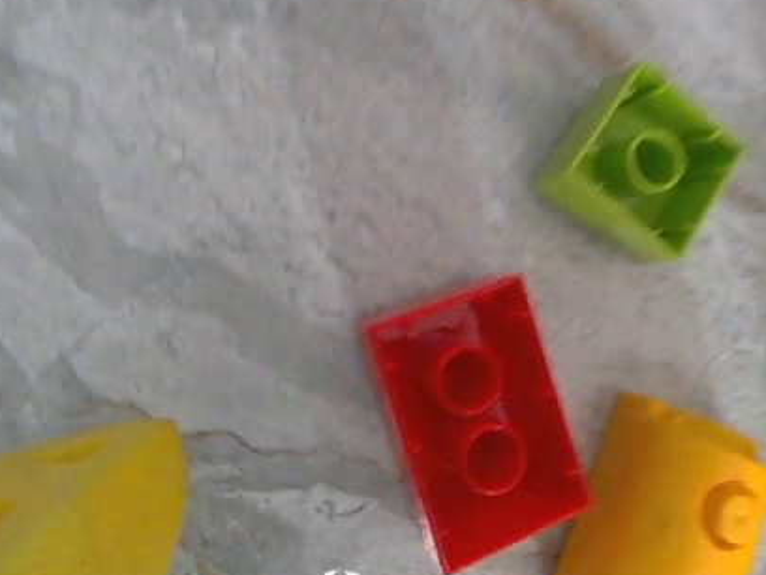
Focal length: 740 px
Question: What two moves in the plane normal to the approach direction would put the TCP in line with the lime green lego at pixel (641, 168), in centimeters? A rough figure will do. Just the number. Use signs: + is right and down.
Answer: 3, 0

Question: how far are the fingertips from the red lego at pixel (460, 361), in centimeters? A rough figure will do. Just the number.
Answer: 5

Question: Would the lime green lego at pixel (641, 168) remain out ahead of the end effector after it moves 6 cm forward? Write 1 for yes and 0 for no.
Answer: 1

Question: Give the up/down error between the gripper's forward axis and the orange lego at pixel (661, 553), measured in the wrist camera view. (Unit: centimeters) A rough figure will do. Just the number. Positive means down.
Answer: 6

Question: How far must I push the gripper forward so the fingertips line up with the orange lego at pixel (661, 553), in centimeters? A rough figure will do. Just the number.
Answer: 3

